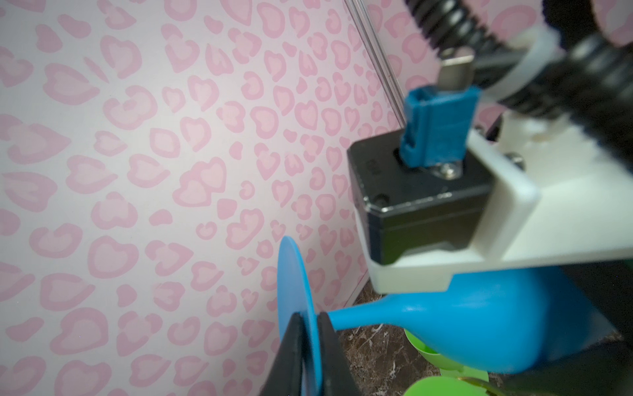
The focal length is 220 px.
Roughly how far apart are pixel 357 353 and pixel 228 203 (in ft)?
1.482

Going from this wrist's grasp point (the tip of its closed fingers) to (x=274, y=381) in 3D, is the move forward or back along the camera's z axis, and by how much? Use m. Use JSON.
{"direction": "back", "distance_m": 0.035}

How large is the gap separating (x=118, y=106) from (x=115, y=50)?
0.090 m

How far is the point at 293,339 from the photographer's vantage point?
0.248ft

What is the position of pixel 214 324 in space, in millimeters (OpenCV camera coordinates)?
(-206, 258, 482)

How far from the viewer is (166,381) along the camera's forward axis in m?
0.438

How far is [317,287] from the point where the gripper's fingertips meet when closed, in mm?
555

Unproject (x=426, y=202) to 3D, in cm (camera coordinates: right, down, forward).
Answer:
(2.8, 0.1, 5.2)

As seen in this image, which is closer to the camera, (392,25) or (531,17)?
(531,17)

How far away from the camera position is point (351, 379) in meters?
0.061

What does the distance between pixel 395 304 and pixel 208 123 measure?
1.581ft

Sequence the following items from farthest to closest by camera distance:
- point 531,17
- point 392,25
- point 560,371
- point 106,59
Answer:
point 392,25
point 531,17
point 106,59
point 560,371

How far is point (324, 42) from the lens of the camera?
0.596 meters

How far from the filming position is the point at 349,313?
0.098m

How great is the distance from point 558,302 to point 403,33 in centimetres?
70.8

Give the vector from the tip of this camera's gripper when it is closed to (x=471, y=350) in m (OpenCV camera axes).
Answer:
(0.075, 0.015, 0.006)

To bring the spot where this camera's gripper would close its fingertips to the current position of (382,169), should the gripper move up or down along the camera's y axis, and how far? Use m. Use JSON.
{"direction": "up", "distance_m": 0.058}

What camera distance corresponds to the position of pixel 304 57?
0.569 meters

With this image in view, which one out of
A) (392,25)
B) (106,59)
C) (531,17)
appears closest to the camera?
(106,59)

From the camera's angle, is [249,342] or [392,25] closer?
[249,342]

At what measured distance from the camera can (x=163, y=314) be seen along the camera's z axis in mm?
432

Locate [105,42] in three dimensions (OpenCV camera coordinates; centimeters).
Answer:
(-34.8, -25.0, 37.8)

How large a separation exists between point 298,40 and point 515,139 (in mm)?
616

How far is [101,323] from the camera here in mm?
386

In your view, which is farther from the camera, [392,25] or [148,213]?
[392,25]

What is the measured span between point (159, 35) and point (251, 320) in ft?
1.925

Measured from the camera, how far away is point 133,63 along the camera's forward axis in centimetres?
39.9
